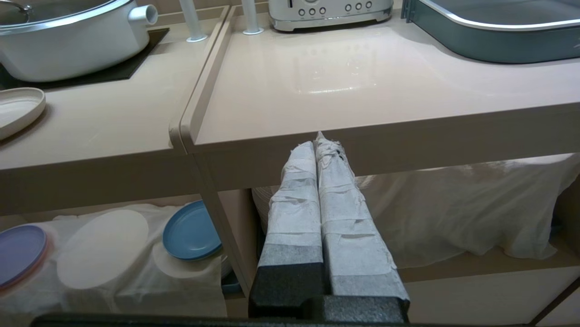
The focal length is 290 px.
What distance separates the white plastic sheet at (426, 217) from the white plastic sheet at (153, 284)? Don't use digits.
Sixty-eight centimetres.

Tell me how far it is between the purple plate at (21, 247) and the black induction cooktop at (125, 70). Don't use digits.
Sixty-three centimetres.

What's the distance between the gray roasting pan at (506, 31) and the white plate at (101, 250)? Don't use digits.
One hundred two centimetres.

